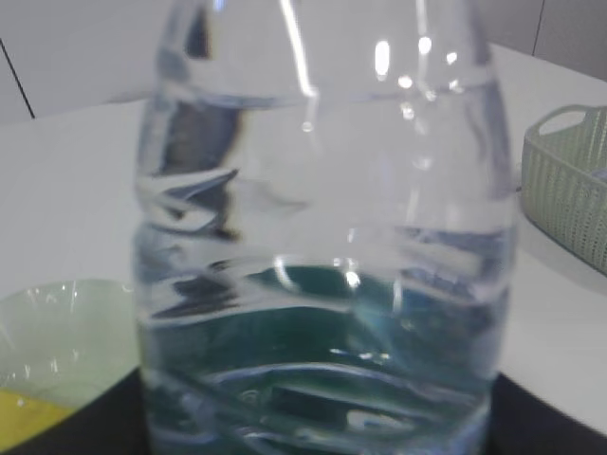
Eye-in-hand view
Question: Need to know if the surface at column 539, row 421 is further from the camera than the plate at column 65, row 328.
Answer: No

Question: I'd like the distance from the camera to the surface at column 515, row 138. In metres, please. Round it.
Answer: 0.66 metres

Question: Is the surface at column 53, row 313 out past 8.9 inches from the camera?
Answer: Yes

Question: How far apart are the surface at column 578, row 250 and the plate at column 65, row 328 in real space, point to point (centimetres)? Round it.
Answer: 47 centimetres

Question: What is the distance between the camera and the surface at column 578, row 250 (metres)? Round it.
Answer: 0.45 metres

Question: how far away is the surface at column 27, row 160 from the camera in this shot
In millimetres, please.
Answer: 713 millimetres

